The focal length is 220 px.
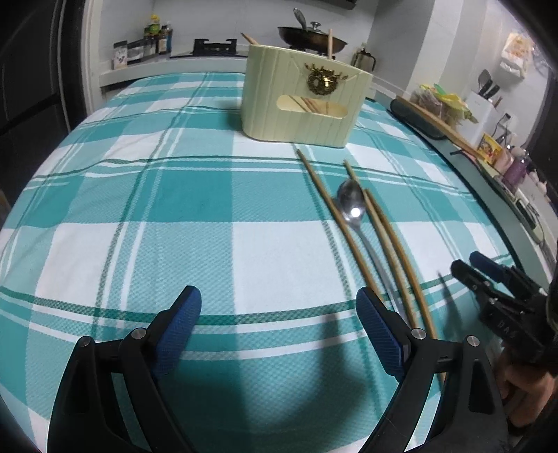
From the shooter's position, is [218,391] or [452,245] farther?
[452,245]

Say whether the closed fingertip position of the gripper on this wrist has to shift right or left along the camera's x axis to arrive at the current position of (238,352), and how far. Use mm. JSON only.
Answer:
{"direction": "left", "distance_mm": 22}

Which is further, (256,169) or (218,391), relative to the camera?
(256,169)

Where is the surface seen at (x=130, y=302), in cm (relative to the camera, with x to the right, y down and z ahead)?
(-9.5, 4.7, 11.0)

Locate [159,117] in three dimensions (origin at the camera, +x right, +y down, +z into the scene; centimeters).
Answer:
(-19.2, -18.3, 27.7)

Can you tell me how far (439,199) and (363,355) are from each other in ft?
0.968

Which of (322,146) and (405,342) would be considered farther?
(322,146)

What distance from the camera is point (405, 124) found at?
21.64 inches

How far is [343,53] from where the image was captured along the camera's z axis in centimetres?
94.2

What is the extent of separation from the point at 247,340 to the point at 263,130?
0.238m

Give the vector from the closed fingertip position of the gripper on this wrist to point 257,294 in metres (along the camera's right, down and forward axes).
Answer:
(-0.012, 0.007, 0.004)

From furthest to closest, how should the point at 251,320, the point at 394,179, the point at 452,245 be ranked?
the point at 394,179 → the point at 452,245 → the point at 251,320

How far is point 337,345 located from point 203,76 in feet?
2.299

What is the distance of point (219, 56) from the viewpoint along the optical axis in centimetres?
54.3

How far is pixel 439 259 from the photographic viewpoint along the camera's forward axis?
0.619 ft

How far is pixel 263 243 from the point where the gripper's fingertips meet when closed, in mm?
41

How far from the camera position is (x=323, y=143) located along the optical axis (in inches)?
11.19

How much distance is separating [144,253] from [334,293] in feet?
0.461

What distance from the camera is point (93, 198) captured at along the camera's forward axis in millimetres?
153

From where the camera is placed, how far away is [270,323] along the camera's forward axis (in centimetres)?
12.3

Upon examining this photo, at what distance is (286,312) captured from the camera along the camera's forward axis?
0.130 m

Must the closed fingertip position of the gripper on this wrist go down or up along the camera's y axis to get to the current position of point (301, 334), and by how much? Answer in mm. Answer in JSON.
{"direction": "down", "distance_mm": 29}

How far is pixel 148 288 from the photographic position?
12.0cm

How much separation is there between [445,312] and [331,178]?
0.190 m

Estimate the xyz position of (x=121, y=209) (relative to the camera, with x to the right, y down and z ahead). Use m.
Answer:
(-0.138, -0.019, 0.154)

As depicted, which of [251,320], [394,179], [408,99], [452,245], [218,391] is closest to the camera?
[218,391]

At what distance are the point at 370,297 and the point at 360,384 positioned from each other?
2.50 inches
